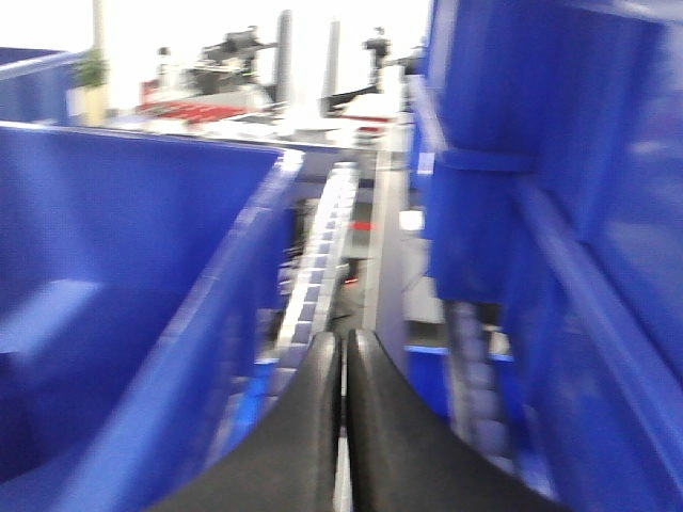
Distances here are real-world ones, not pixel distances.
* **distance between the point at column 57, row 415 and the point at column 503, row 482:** 43.2 cm.
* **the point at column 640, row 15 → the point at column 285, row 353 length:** 38.1 cm.
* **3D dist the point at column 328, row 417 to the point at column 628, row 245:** 29.3 cm.
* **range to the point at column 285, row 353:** 50.4 cm.
